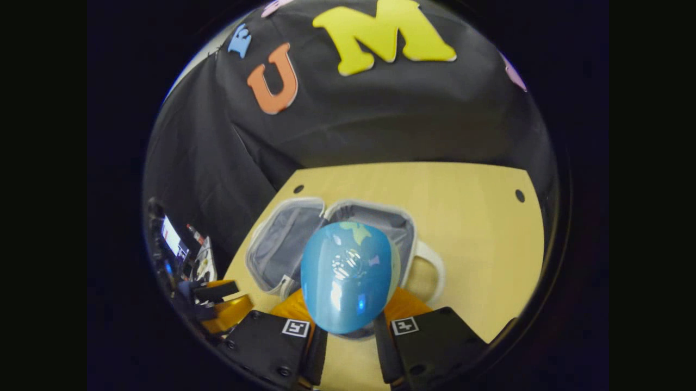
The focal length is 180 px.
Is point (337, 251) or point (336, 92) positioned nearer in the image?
point (337, 251)

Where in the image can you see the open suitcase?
(277,244)

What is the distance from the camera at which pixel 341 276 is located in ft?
0.249

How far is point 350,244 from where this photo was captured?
84 mm

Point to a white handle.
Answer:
(433,258)

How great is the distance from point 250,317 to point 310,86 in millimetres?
631

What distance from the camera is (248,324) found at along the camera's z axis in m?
0.060

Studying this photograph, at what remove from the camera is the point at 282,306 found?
0.088 m

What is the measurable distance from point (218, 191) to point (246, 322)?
3.057 ft

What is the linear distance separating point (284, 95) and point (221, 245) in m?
1.054

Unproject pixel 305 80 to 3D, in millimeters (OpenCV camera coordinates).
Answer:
(-126, -473, 405)

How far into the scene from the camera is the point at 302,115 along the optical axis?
50.9 centimetres

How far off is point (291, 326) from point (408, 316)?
0.198 ft

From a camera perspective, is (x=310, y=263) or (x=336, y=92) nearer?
(x=310, y=263)

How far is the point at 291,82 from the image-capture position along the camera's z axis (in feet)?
1.367

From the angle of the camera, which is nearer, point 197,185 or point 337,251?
point 337,251

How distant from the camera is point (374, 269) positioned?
79 millimetres

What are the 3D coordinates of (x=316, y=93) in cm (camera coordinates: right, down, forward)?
(-9.1, -43.1, 45.0)

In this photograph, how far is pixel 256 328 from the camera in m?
0.058
